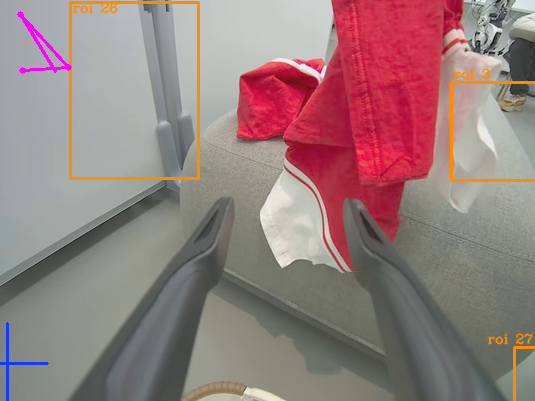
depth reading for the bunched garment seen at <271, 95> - 14.9 in
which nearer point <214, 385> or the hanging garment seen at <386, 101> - The hanging garment seen at <386, 101>
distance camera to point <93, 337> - 19.3 in
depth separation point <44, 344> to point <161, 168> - 9.7 in
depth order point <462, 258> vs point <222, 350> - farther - Point <222, 350>
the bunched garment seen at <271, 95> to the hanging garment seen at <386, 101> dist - 8.7 in
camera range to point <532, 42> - 57.9 in
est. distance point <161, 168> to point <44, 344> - 17.0 in
